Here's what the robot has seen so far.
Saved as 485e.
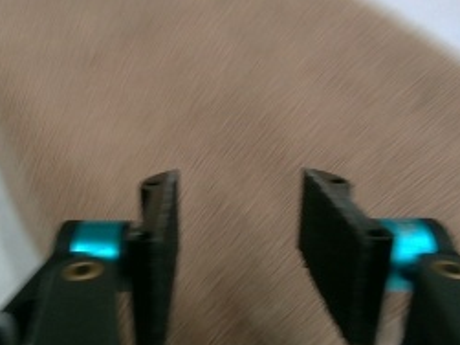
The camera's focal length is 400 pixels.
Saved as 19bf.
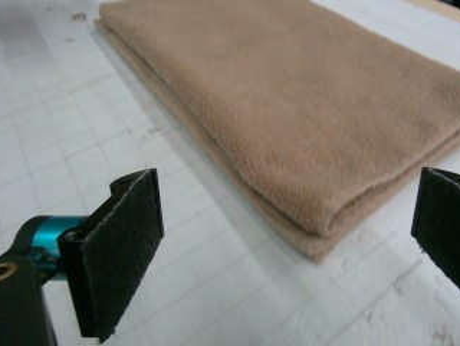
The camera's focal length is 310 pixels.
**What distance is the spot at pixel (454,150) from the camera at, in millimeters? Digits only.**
206

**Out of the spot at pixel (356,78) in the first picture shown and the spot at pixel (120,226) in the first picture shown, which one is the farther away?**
spot at pixel (356,78) in the first picture shown

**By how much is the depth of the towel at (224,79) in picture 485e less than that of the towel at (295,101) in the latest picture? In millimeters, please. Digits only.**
37

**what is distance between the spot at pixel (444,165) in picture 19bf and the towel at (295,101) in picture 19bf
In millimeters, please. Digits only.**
110

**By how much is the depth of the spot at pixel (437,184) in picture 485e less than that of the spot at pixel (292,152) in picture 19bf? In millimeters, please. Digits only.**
37

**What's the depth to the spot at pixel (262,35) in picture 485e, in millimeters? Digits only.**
199

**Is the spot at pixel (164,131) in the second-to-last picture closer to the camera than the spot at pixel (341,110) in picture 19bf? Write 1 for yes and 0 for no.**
1

